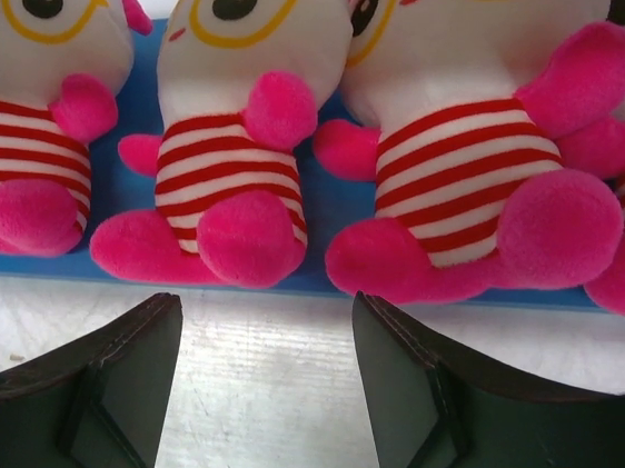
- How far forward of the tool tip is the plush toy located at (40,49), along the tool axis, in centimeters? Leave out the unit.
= 14.9
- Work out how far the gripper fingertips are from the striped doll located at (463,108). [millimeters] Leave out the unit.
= 114
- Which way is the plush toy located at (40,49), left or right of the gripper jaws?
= left
